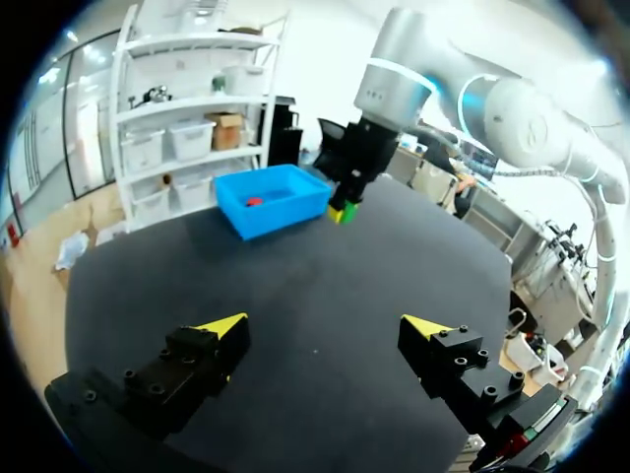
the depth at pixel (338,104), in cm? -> Around 213.9 centimeters.
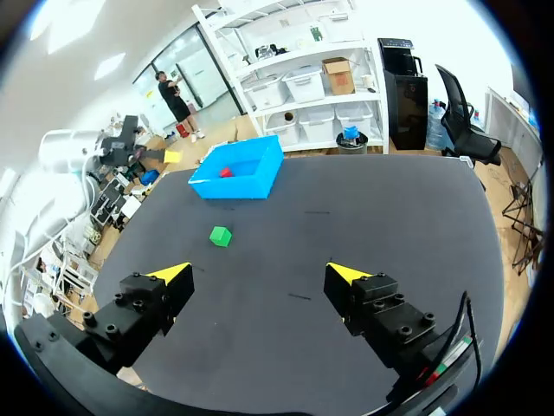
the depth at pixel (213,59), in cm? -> Around 255.0 centimeters.
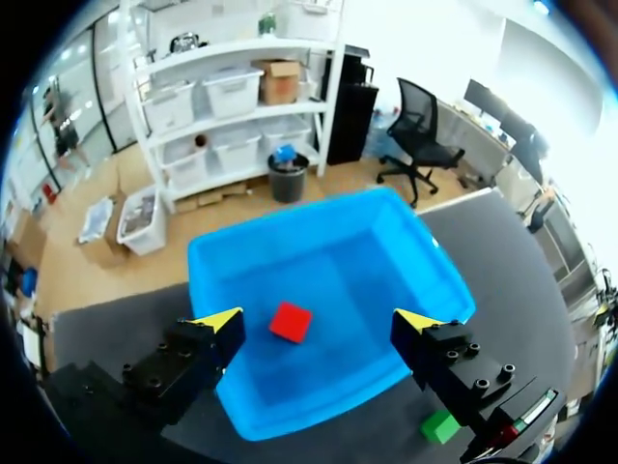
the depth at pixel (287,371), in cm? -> Around 16.4 centimeters.
